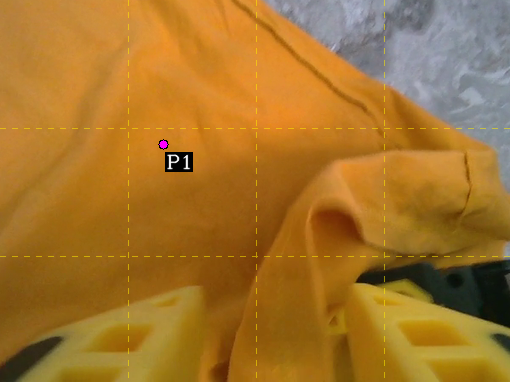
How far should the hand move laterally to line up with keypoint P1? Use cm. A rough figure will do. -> 6 to the left
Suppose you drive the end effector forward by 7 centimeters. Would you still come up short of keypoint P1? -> Yes.
